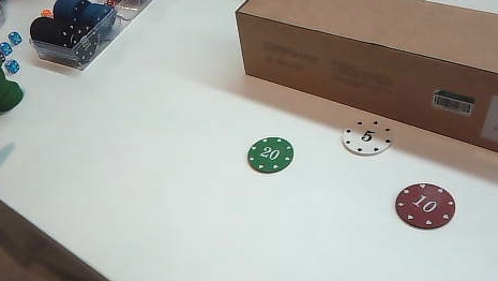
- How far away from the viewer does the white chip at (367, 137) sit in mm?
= 398
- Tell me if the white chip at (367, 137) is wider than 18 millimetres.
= Yes
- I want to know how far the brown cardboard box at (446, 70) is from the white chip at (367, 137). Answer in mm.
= 77
